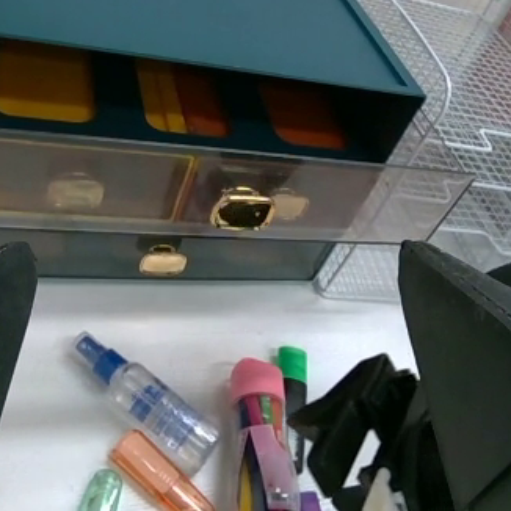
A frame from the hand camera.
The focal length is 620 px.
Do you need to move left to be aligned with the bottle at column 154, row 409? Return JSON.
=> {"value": true}
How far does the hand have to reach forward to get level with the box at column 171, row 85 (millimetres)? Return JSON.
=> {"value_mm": 304}
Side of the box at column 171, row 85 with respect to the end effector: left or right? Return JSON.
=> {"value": "left"}
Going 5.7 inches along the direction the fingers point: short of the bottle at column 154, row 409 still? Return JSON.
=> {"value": false}
